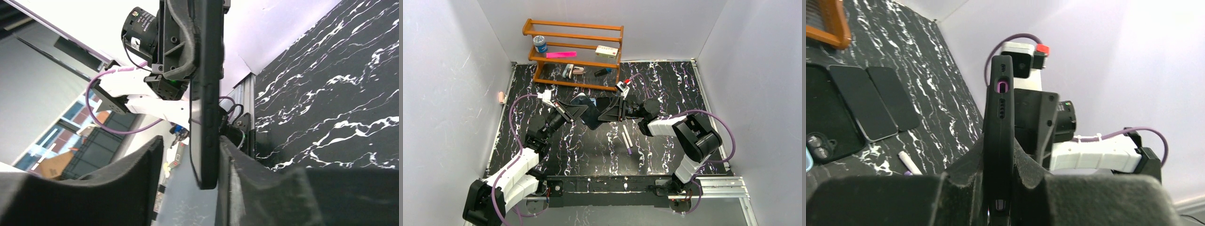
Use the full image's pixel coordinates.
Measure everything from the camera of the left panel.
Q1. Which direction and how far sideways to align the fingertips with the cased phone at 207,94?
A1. That's 13 mm right.

